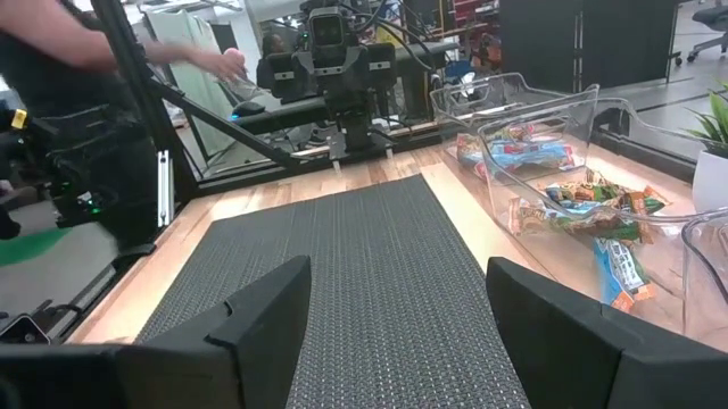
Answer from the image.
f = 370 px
camera range to the mixed bars at pixel <580, 205> - 34.7 cm
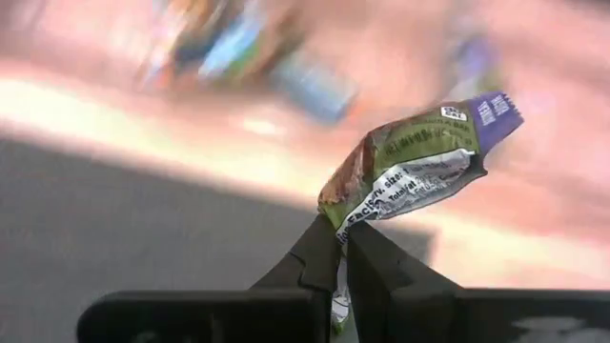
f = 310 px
camera range to the spot at <176, 211> - 23.7 cm
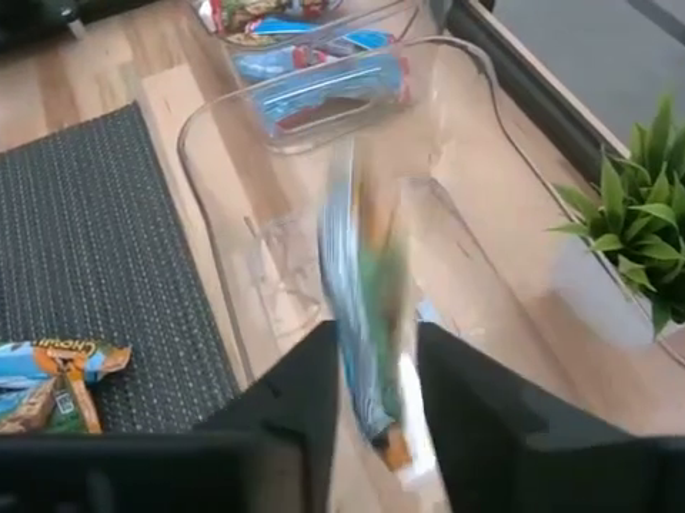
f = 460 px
camera range to the spot at <207, 318> - 29.8 cm
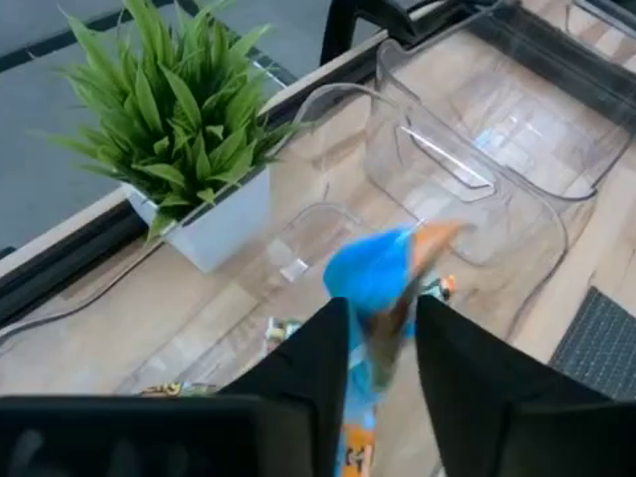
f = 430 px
camera range to the spot at <113, 101> - 20.9 cm
